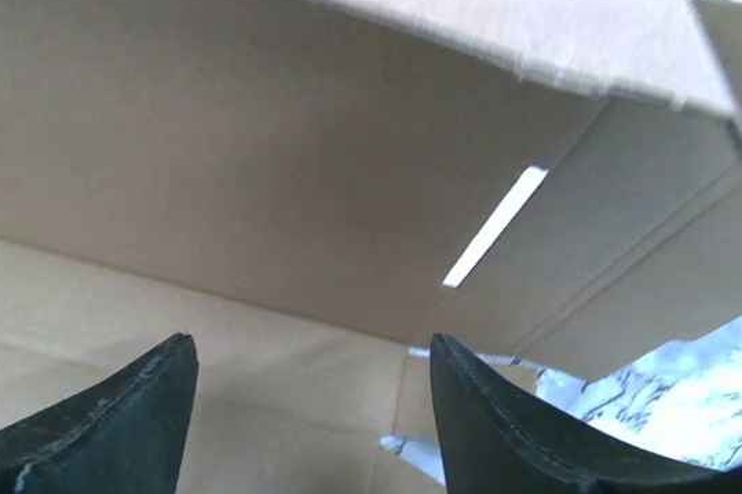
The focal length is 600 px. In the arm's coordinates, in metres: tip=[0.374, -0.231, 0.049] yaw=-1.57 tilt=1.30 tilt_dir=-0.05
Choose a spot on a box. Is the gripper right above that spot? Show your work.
Box: pixel (117, 142)
Spot straight below the gripper: (297, 380)
Offset right in the picture ≈ -0.047 m
Offset up in the picture ≈ 0.034 m
Picture right, in the arm's axes = (cos(yaw), sin(yaw)) = (cos(-1.57), sin(-1.57)) = (0.001, -1.000)
Picture up, in the arm's axes = (-sin(yaw), cos(yaw)) = (1.000, 0.001)
Move = offset right × picture right + offset up × picture up = -0.047 × (0.001, -1.000) + 0.034 × (1.000, 0.001) = (0.034, 0.047) m
New position = tip + move = (0.374, -0.231) + (0.034, 0.047) = (0.408, -0.184) m
Length of the move = √(0.034² + 0.047²) = 0.058 m
Lined up (within 0.02 m)? 0.058 ≥ 0.02, so no
